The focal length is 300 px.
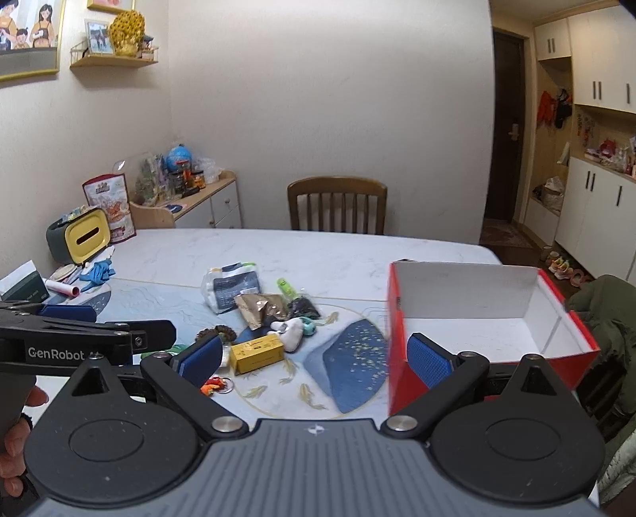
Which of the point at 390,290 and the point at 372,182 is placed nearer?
the point at 390,290

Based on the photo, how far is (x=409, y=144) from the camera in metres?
1.266

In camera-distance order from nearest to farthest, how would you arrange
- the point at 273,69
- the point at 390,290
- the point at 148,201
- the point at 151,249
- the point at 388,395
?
the point at 388,395 → the point at 390,290 → the point at 151,249 → the point at 148,201 → the point at 273,69

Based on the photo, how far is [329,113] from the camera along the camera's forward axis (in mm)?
1249

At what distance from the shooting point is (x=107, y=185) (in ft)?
2.516

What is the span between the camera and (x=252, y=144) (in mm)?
1365

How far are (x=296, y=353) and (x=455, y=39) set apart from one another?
1.463 metres

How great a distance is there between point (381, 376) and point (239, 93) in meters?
1.386

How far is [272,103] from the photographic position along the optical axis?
49.42 inches

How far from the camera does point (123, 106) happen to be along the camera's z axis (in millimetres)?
947

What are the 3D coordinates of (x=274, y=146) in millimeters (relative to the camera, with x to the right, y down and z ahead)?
(-198, -578, 1359)

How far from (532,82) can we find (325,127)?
8.355ft

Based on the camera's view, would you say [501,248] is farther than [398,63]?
Yes

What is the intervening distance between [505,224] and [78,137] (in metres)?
3.588

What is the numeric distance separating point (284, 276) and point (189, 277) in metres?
0.225

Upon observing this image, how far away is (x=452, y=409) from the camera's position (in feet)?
0.209

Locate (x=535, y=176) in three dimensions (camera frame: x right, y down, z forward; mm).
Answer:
(2293, -925, 2379)

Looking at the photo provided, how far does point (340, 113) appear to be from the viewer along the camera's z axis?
1.246 meters

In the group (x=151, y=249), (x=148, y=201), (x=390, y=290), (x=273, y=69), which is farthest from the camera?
(x=273, y=69)

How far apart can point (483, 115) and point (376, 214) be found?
29.29 inches

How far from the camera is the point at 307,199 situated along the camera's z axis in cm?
136.6

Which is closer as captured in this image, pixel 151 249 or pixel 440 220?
pixel 151 249

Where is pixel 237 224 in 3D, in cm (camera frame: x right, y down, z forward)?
(-40.7, -21.6, 150.8)
